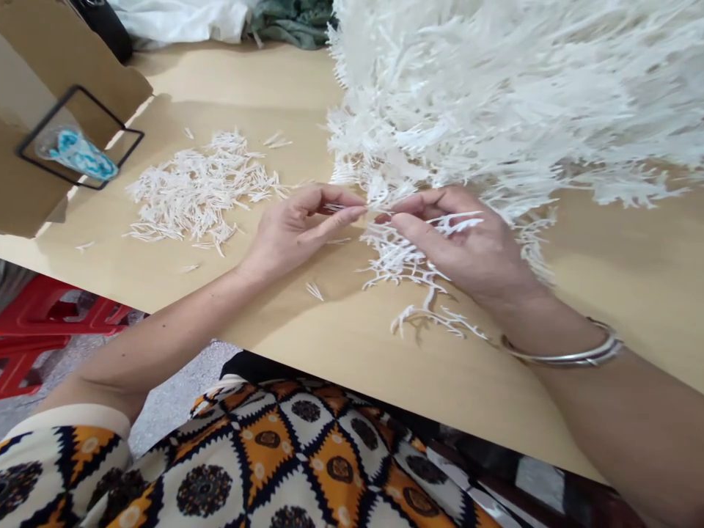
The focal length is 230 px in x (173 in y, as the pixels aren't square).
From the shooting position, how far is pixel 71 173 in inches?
8.70

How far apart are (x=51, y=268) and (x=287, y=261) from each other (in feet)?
1.18

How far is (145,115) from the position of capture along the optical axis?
28.4 centimetres

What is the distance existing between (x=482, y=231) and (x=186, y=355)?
0.992 ft

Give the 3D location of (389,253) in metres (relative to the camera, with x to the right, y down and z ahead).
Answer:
(0.034, -0.014, 0.267)

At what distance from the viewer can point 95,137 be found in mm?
239

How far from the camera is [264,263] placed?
20.3cm

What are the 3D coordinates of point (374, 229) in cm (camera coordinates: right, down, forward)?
(2.0, -4.7, 26.7)

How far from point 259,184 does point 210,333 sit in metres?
0.25

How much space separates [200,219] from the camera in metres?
0.26

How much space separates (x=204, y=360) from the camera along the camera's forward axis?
0.85 m

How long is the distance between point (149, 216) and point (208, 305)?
20.4 centimetres

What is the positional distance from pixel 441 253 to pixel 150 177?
382 mm

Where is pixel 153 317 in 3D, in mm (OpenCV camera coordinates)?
(-190, 73, 176)

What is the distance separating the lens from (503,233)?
0.766 feet

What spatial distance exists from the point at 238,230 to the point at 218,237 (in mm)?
30

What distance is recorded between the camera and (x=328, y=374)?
250 mm

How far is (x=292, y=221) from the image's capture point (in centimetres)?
20.0
